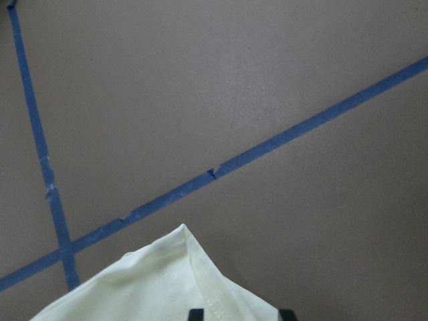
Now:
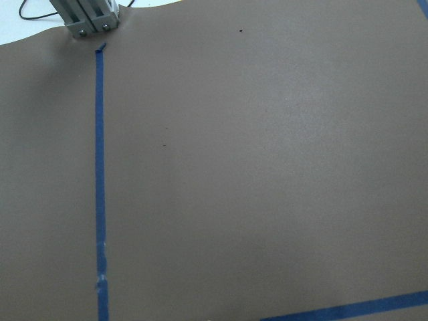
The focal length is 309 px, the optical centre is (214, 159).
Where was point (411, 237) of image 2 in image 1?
[343, 53]
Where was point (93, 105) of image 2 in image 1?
[14, 51]
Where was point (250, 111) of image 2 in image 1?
[169, 7]
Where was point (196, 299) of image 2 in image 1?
[153, 170]
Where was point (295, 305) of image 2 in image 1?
[252, 141]
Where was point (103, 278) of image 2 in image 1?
[52, 187]
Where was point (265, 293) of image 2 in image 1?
[220, 141]
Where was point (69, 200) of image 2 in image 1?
[3, 135]
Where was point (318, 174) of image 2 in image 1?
[245, 34]
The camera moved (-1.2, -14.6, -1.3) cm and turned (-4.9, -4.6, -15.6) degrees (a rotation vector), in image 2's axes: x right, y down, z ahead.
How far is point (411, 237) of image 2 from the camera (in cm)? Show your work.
Same point in image 1: (343, 53)
Lens distortion: small
Corrected for the turn = (343, 53) rotated by (4.9, 4.6, 15.6) degrees = (407, 63)
Disparity in y = 63 - 237 = -174 px
Pixels from centre = 63 - 159 = -96 px
Depth = (focal length · move down - pixels from centre · move ahead) / disparity = (309 · (-14.6) - (-96) · (-1.3)) / (-174) = (-4511.4 - 124.8) / (-174) = -4636.2 / (-174) = 26.6 cm
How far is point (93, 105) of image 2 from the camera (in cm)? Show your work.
Same point in image 1: (14, 51)
Lens distortion: small
Corrected for the turn = (14, 51) rotated by (4.9, 4.6, 15.6) degrees = (79, -21)
Disparity in y = -21 - 105 = -126 px
Pixels from centre = -21 - 159 = -180 px
Depth = (focal length · move down - pixels from centre · move ahead) / disparity = (309 · (-14.6) - (-180) · (-1.3)) / (-126) = (-4511.4 - 234) / (-126) = -4745.4 / (-126) = 37.7 cm
